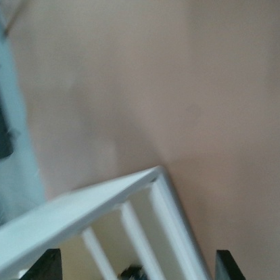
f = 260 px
Operator: Does reaching the drawers at <163, 224> mean moving the hand left or right?
Robot: Going by the photo, right.
Operator: depth from camera for the drawers at <163, 224>
Robot: That's 432 mm.
